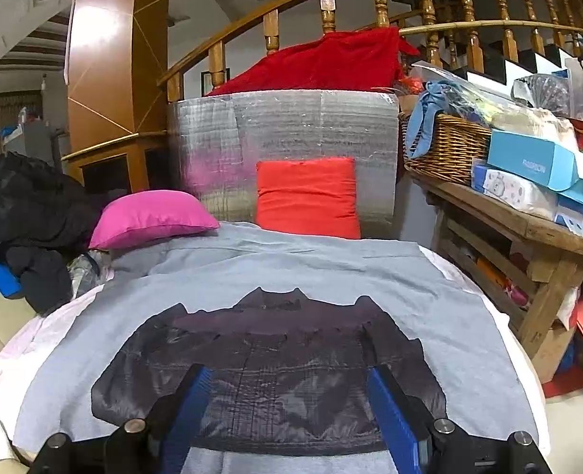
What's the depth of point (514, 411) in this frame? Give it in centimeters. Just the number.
30.9
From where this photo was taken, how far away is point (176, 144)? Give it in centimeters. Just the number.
122.7
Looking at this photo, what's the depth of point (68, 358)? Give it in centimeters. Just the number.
45.0
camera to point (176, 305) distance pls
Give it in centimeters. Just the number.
57.8
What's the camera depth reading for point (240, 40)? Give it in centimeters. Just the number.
375.2
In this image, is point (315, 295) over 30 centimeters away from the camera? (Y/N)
Y
